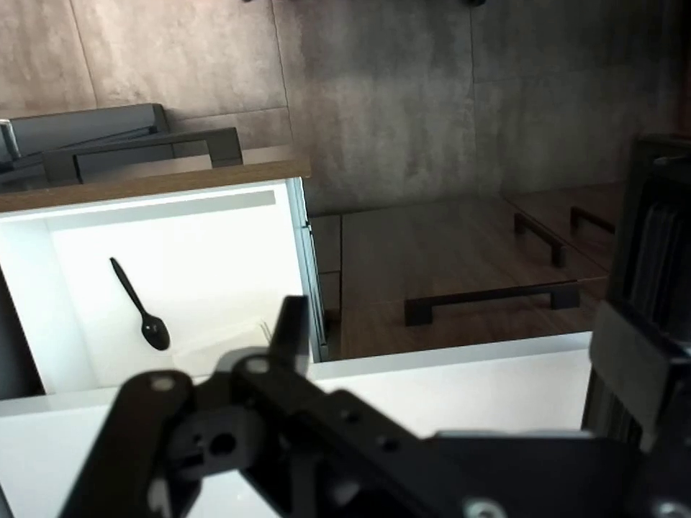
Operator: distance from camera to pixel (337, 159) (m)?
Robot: 1.332 metres.
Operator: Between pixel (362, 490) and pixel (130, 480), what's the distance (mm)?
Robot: 36 millimetres.
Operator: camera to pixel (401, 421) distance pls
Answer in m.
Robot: 0.577 metres.
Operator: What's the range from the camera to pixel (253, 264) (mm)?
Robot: 655 millimetres.
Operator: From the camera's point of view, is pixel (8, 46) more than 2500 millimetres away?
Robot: No.
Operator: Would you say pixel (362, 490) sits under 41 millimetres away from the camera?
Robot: No.
